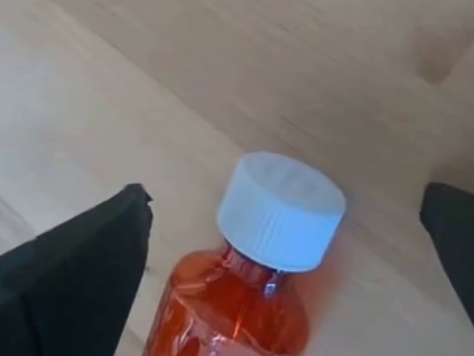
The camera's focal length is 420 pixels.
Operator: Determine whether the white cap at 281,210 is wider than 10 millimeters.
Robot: Yes.
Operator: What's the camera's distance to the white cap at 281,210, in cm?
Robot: 9.4 centimeters.
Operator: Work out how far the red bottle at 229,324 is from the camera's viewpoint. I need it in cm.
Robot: 9.9 centimeters.
